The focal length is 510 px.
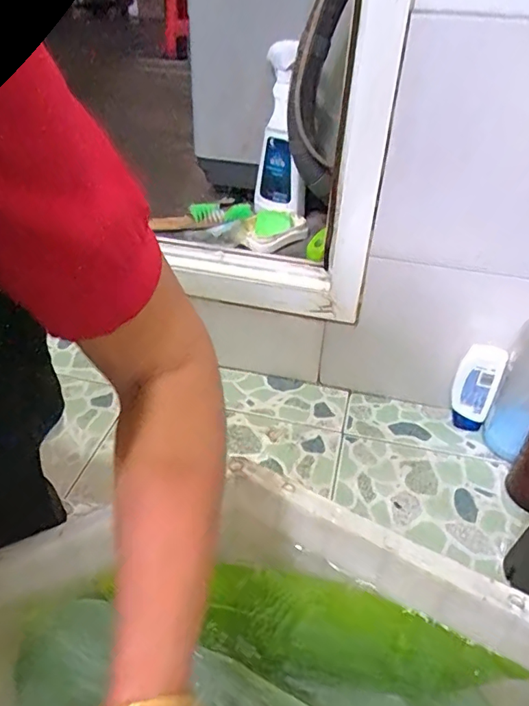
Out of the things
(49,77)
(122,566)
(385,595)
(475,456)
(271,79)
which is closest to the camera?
(49,77)

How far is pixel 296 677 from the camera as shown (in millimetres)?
394

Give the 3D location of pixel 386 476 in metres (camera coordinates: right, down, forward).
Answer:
(0.151, 0.152, 0.626)

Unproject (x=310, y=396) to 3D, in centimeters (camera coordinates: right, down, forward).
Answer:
(6.8, 6.4, 74.7)

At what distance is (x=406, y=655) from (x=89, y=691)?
247 mm

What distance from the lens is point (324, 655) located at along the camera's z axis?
0.411 meters

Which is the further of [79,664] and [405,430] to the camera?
[405,430]

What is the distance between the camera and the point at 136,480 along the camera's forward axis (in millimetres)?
279

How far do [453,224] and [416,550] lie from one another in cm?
54.4

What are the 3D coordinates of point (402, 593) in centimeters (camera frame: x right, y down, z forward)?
(11.6, 20.1, 42.5)

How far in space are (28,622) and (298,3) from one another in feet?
2.454

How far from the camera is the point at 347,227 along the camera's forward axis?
0.620 metres

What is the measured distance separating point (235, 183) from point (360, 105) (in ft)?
1.310

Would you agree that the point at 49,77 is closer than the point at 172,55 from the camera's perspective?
Yes

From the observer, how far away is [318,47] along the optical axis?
2.121ft

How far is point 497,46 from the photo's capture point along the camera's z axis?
0.432 meters

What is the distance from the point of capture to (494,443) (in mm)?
671

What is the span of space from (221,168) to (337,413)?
0.503 m

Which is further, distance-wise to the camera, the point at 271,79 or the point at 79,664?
the point at 271,79

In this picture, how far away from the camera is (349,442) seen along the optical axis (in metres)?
0.673

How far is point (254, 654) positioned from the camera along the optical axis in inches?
15.80

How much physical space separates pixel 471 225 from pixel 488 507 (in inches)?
15.32

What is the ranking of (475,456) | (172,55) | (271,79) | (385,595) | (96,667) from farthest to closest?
(172,55)
(271,79)
(475,456)
(385,595)
(96,667)
